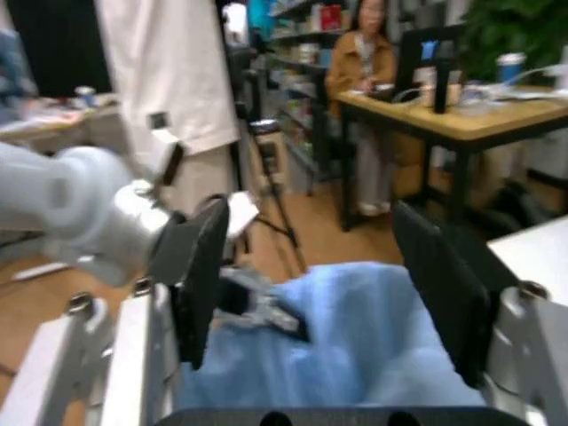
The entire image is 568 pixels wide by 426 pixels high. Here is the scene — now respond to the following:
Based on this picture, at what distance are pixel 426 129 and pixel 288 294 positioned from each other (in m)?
1.11

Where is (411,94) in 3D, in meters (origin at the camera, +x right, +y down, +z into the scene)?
(0.655, -0.466, 1.460)

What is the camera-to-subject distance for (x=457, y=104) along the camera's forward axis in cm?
117.1

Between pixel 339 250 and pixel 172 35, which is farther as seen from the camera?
pixel 339 250

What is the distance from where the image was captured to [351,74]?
1.91 meters

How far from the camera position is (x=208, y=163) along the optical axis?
33.80 inches

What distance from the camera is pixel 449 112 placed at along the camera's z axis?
1.24 m

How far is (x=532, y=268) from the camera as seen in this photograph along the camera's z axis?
15.94 inches

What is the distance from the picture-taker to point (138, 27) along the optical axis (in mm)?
731

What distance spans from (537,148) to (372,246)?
1.59 meters

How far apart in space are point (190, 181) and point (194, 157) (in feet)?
0.18

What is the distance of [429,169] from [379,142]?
0.58 metres

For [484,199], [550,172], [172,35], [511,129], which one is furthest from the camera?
[550,172]

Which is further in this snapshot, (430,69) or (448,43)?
(430,69)

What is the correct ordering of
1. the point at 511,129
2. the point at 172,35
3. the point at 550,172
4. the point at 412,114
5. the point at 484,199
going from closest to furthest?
the point at 172,35 < the point at 511,129 < the point at 412,114 < the point at 484,199 < the point at 550,172

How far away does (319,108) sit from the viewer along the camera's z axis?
80.16 inches

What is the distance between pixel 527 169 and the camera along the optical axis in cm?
240.2

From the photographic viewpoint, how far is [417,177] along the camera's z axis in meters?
2.68

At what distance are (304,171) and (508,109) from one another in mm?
1943

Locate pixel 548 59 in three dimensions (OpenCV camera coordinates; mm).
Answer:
(1807, -807, 1952)

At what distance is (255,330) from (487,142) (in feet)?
3.74

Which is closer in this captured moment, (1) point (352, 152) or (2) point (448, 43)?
(2) point (448, 43)

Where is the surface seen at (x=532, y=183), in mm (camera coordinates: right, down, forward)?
(2054, -207, 2346)
